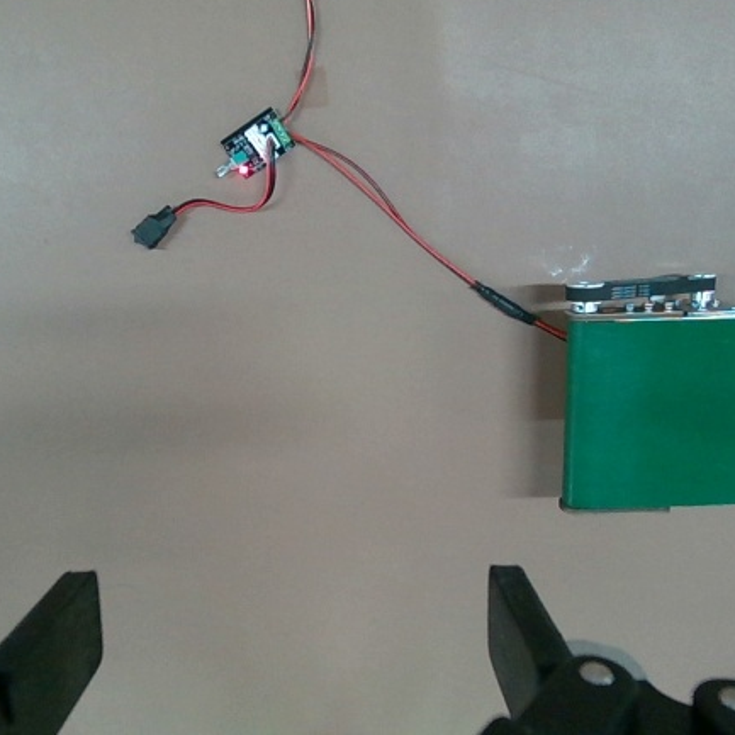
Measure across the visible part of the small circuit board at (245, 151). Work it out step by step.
True span ≈ 6.4 cm
Opposite edges: (217, 170), (284, 126)
Span in the image = √((284 - 217)² + (170 - 126)²) = 80 px
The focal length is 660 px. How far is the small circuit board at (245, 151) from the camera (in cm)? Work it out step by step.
Distance from the camera = focal length · true span / span in the image = 660 · 6.4 / 80 = 52.8 cm
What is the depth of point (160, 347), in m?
0.56
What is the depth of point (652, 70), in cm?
50.5
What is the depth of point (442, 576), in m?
0.60
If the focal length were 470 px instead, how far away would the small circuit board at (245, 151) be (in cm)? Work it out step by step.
Distance from the camera = focal length · true span / span in the image = 470 · 6.4 / 80 = 37.6 cm
